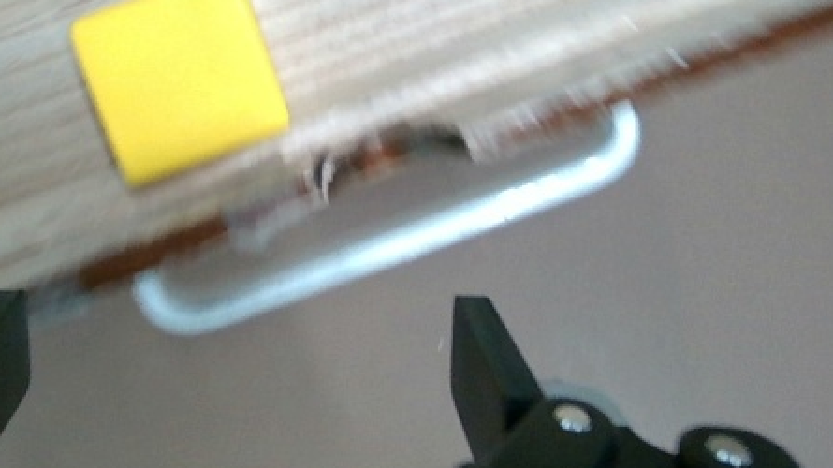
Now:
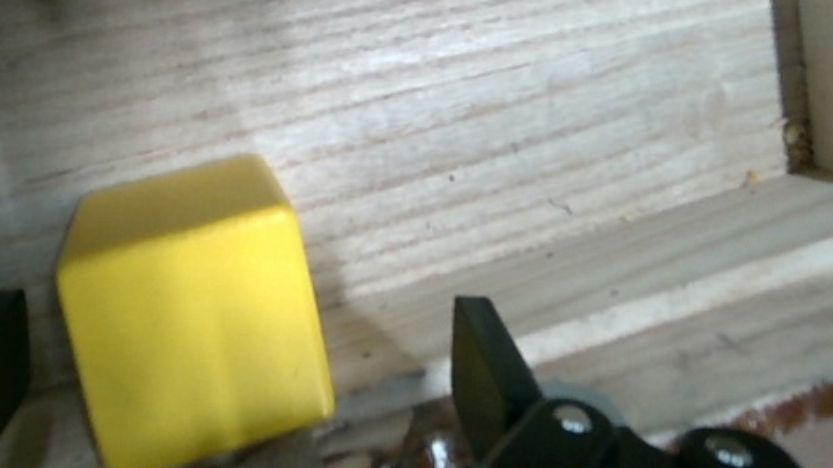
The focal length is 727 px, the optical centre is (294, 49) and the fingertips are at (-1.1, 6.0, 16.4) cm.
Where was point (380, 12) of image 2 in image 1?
out of view
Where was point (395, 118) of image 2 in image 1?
out of view
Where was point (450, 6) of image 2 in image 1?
out of view
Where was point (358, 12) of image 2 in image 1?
out of view
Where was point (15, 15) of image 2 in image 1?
out of view
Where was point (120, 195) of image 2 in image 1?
[128, 4]
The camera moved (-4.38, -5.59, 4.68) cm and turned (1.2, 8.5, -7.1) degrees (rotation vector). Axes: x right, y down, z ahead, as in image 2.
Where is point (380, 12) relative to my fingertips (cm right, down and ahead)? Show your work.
Same point in image 1: out of view, so can't triangulate
Depth by eye ≈ 20.3 cm
Right of the camera = (x - centre x) · depth / focal length = (380 - 294) · 20.3 / 727 = 2.4 cm
Down from the camera = (y - centre y) · depth / focal length = (12 - 49) · 20.3 / 727 = -1.0 cm
From the fingertips = (right, down, depth) - fingertips = (2.4, -1.0, 20.3) - (-1.1, 6.0, 16.4) = (3.5, -7.0, 3.9) cm
If I closed now, would that point be between the fingertips? no
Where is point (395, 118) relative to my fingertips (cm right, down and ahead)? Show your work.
Same point in image 1: out of view, so can't triangulate
Depth by eye ≈ 20.6 cm
Right of the camera = (x - centre x) · depth / focal length = (395 - 294) · 20.6 / 727 = 2.9 cm
Down from the camera = (y - centre y) · depth / focal length = (118 - 49) · 20.6 / 727 = 2.0 cm
From the fingertips = (right, down, depth) - fingertips = (2.9, 2.0, 20.6) - (-1.1, 6.0, 16.4) = (4.0, -4.0, 4.2) cm
If I closed now, would that point be between the fingertips? no
